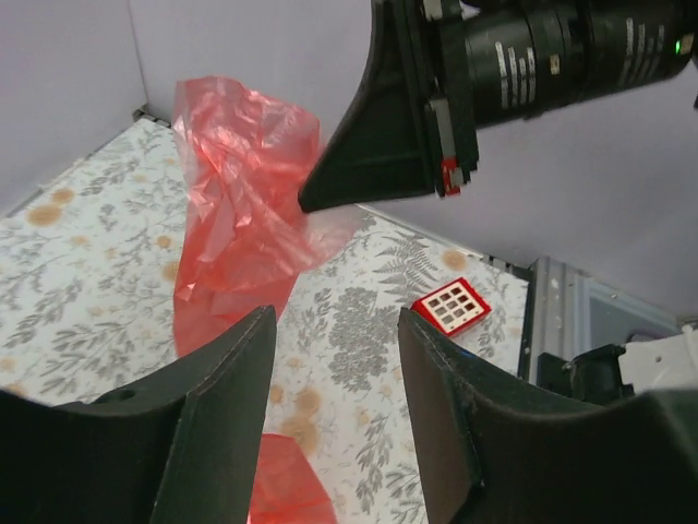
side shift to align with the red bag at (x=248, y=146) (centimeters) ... left: 5.5
